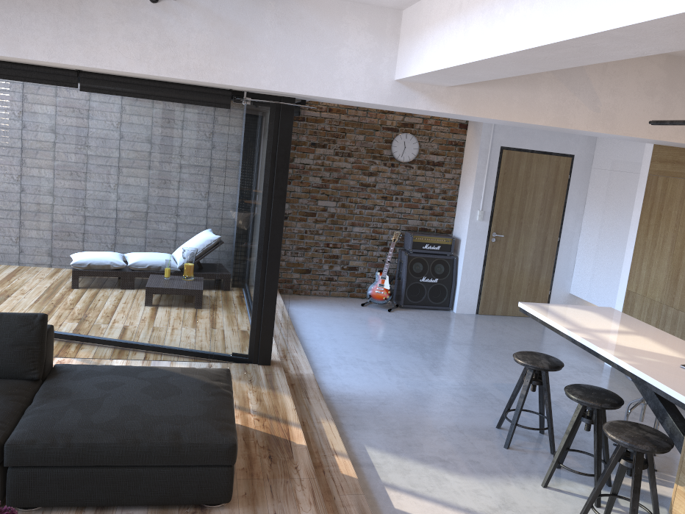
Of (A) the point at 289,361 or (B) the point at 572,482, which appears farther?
(A) the point at 289,361

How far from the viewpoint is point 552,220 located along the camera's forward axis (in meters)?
8.23

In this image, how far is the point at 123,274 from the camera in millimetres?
5119

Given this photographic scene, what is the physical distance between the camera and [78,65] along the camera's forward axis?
13.0ft

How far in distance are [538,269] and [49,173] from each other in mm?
5837

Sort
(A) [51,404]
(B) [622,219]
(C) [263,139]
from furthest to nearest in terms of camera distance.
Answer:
(B) [622,219] > (C) [263,139] > (A) [51,404]

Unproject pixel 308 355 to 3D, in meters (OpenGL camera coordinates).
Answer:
(-0.32, -0.91, -6.04)

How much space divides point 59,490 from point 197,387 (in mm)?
853

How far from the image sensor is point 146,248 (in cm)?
507

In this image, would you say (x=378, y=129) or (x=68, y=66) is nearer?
(x=68, y=66)

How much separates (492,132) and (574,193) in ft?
4.54

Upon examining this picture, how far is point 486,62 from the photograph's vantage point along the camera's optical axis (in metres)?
3.05

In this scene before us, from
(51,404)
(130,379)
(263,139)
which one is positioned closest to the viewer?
(51,404)

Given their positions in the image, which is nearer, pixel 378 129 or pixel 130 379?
pixel 130 379

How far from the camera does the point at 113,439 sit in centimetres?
298

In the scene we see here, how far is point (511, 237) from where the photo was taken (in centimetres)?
816

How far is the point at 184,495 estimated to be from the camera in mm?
3063

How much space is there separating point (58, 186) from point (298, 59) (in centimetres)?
220

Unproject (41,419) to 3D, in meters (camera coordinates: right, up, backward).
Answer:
(-1.40, -0.76, -3.06)

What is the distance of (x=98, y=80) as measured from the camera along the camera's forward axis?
14.6ft

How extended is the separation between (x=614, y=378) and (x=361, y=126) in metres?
4.05

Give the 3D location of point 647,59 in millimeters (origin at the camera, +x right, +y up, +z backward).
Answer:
(2210, 1434, -4689)

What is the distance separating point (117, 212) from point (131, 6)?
1663 mm
